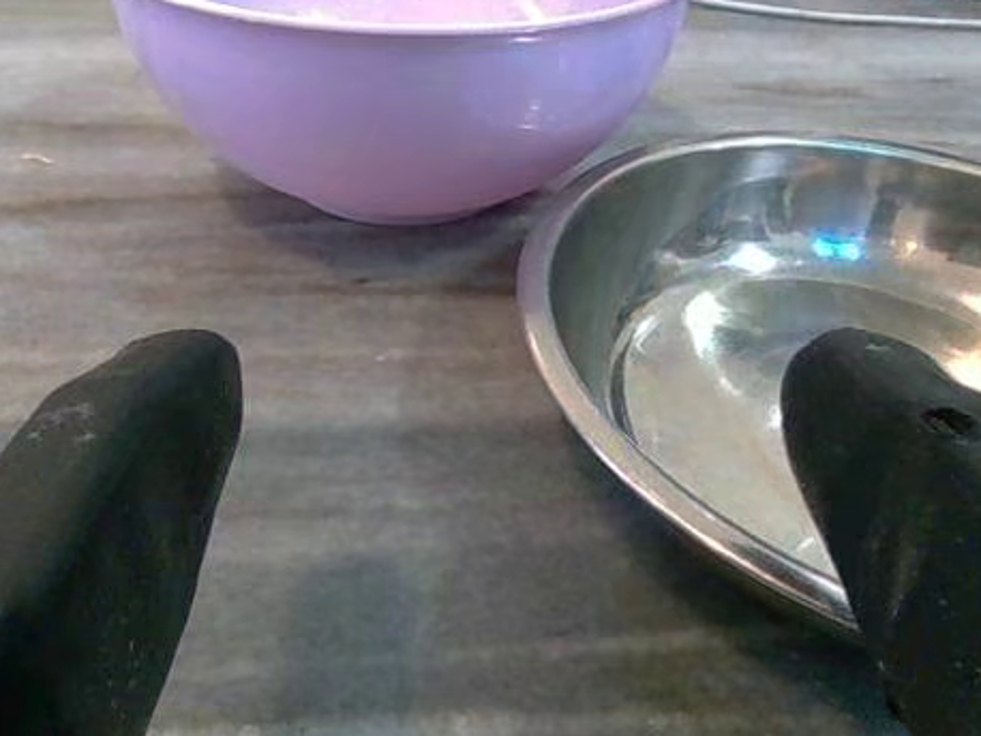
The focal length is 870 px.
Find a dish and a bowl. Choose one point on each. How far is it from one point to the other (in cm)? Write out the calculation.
Dish: pixel (733, 394), depth ≈ 17.7 cm
Bowl: pixel (397, 33), depth ≈ 15.2 cm
Offset in the image plane ≈ 9.3 cm
Depth offset = 17.7 - 15.2 = 2.5 cm
Total distance = √(offset in the image plane² + depth offset²) = √(9.3² + 2.5²) = 9.6 cm
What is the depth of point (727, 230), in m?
0.20
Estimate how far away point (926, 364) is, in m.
0.09
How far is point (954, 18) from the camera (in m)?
0.38
